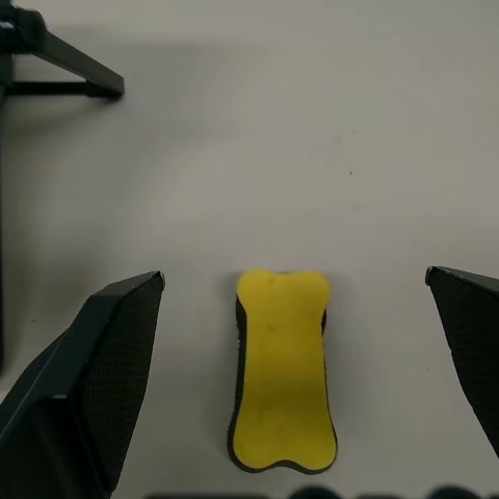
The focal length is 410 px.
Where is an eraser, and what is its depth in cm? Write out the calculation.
Position in the image: (283, 368)
Endpoints: (282, 465), (285, 272)
Size in the image = √((285 − 282)² + (465 − 272)²) = 193 px
Actual size ≈ 6.4 cm
Depth = focal length × actual size ÷ size in the image = 410 × 6.4 ÷ 193 = 13.6 cm
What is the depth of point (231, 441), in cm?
12.9
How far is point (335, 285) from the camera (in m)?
0.163
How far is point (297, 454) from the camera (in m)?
0.128
